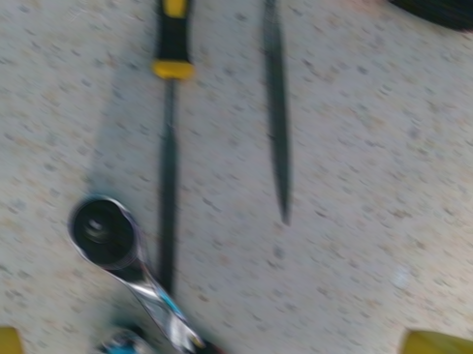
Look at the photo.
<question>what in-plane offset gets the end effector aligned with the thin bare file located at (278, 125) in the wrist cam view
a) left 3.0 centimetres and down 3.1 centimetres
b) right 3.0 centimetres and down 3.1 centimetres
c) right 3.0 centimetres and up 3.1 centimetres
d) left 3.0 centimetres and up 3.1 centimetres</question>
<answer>c)</answer>
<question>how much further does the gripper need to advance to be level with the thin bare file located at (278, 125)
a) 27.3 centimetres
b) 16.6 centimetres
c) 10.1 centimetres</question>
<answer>c)</answer>
